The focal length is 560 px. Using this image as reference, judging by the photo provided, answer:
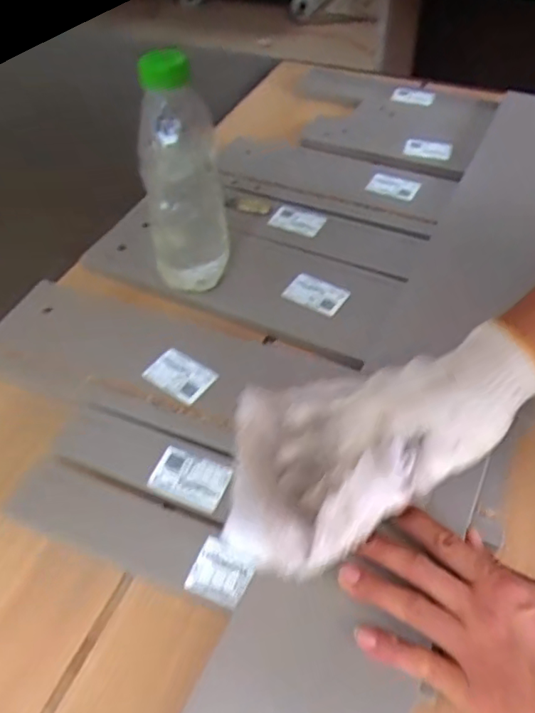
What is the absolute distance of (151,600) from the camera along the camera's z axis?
402 millimetres

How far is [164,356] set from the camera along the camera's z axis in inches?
20.85

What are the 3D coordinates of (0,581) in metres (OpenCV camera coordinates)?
(-0.195, 0.164, 0.410)

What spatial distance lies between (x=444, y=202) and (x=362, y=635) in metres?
0.506

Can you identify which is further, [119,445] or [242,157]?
[242,157]

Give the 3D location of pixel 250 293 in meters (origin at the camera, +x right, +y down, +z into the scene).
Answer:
(-0.018, -0.065, 0.580)

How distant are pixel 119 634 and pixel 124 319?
11.83 inches

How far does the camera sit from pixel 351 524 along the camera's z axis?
1.163 feet

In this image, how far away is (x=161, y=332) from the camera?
55.0 cm

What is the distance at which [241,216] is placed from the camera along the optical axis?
0.664 metres

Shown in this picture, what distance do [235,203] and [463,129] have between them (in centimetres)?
36.1

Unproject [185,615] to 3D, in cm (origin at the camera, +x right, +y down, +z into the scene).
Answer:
(-5.8, 18.3, 39.8)

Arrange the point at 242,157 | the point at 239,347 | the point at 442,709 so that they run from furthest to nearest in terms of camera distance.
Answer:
the point at 242,157, the point at 239,347, the point at 442,709

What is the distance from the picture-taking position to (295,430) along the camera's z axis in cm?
43.8

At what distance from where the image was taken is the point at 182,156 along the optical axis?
505 mm

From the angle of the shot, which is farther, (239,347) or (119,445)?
(239,347)

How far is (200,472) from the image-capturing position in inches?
17.65

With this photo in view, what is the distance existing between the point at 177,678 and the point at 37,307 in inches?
14.64

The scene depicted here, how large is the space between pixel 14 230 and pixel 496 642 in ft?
2.381

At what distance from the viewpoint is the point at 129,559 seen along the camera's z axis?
41.6 centimetres

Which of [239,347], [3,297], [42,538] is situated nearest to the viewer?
[42,538]

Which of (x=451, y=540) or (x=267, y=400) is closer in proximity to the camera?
(x=451, y=540)

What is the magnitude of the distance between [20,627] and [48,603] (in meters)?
0.022
